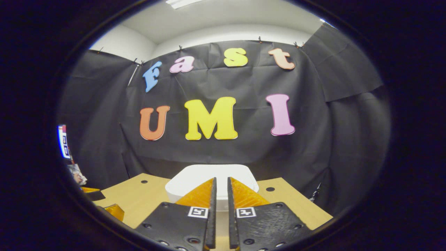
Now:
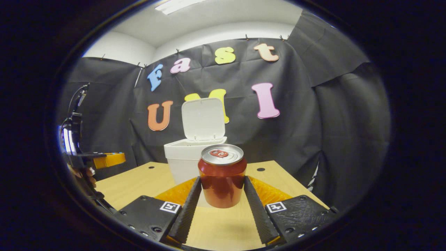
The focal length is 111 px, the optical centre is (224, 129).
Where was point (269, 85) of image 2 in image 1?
[286, 97]
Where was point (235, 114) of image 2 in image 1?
[244, 129]
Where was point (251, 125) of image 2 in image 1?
[262, 143]
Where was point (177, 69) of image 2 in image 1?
[178, 69]
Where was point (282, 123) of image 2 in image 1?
[294, 140]
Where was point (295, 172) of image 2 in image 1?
[301, 187]
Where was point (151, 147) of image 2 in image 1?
[143, 158]
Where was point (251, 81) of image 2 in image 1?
[264, 90]
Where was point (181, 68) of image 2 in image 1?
[182, 68]
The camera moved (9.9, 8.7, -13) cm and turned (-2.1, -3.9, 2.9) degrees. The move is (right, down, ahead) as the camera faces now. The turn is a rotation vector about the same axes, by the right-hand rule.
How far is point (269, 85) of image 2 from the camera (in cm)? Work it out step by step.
In image 1: (286, 97)
Lens distortion: too large to triangulate
Depth by eye ~ 73.6 cm
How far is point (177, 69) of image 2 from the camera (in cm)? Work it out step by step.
In image 1: (178, 69)
Lens distortion: too large to triangulate
Depth by eye ~ 92.5 cm
